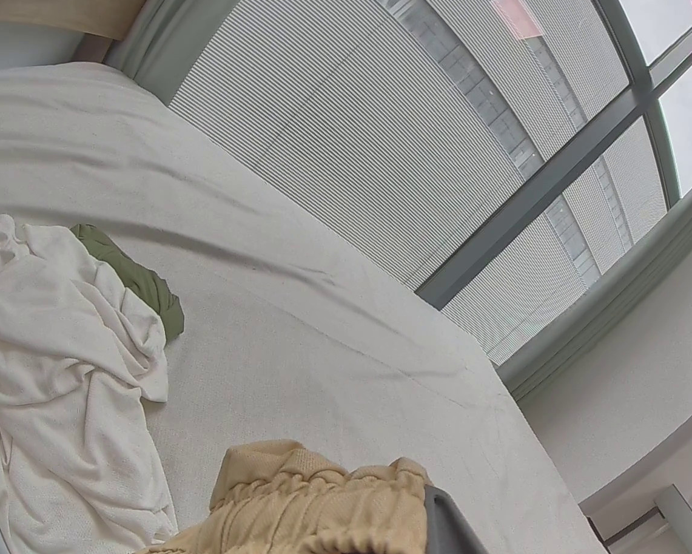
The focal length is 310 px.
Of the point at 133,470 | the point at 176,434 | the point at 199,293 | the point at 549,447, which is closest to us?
the point at 133,470

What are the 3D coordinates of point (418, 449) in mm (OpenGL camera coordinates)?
(112, -280, -449)

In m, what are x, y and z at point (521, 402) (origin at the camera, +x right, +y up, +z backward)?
(1.110, -0.789, -1.685)

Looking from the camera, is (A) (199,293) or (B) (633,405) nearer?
(A) (199,293)

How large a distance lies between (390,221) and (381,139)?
1.108 feet

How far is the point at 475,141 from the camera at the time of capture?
1201mm

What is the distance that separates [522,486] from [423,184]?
44.83 inches

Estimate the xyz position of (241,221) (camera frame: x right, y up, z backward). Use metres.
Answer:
(-0.219, 0.117, -0.654)

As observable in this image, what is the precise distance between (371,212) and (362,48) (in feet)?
2.035

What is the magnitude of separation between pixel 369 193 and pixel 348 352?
0.850 metres

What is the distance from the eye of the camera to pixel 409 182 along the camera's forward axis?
1257 mm

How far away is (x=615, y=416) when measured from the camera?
48.51 inches

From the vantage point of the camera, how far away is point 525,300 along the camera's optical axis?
1.487 m

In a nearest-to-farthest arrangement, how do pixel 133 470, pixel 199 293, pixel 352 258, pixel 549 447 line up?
pixel 133 470 < pixel 199 293 < pixel 352 258 < pixel 549 447

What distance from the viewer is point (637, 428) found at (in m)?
1.106

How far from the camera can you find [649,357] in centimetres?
123.2

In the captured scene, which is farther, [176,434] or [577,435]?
[577,435]

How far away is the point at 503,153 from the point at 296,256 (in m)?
1.063

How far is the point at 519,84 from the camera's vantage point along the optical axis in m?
1.093

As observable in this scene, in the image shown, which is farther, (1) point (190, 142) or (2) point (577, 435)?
(2) point (577, 435)

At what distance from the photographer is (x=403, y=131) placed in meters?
1.157

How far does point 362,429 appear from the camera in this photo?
410 millimetres

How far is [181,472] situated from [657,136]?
87.09 inches
